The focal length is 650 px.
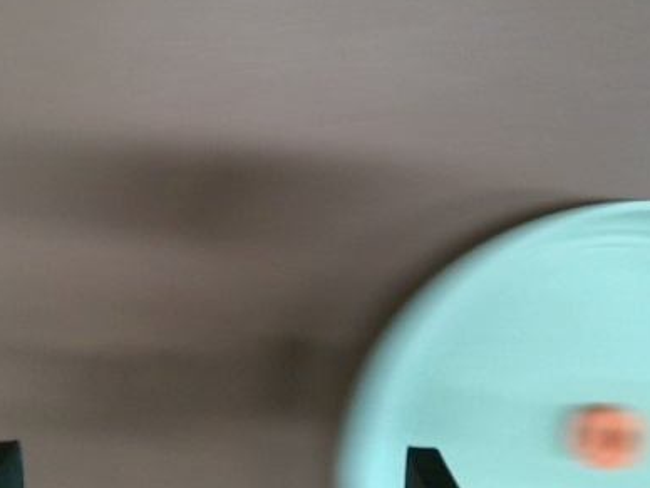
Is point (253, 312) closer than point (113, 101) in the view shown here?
No

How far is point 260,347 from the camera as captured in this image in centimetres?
24.9

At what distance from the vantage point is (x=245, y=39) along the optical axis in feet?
0.738

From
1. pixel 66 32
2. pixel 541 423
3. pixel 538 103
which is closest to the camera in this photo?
pixel 66 32

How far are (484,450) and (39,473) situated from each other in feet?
0.580

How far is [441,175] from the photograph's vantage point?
0.791 feet

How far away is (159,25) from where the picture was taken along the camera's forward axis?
221 mm

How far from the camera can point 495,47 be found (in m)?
0.234

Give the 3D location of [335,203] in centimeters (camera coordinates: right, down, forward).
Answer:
(0.4, -1.5, 24.0)

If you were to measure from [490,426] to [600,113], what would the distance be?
0.124 metres

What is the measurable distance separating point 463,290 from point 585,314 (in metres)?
0.048

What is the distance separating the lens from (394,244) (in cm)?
24.5

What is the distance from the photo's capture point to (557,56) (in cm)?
23.6

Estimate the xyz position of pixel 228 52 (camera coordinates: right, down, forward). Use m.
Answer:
(-0.034, -0.068, 0.225)

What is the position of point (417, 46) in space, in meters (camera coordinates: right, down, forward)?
(0.033, -0.070, 0.231)

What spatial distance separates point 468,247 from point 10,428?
0.629 feet

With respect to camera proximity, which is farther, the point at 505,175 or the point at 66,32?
the point at 505,175

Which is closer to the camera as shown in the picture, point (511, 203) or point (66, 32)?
point (66, 32)

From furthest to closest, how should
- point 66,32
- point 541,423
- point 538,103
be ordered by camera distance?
point 541,423 > point 538,103 > point 66,32

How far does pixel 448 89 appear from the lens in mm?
235

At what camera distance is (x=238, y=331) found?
0.247 m

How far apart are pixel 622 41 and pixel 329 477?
0.197m

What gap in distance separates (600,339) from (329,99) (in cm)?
13.7
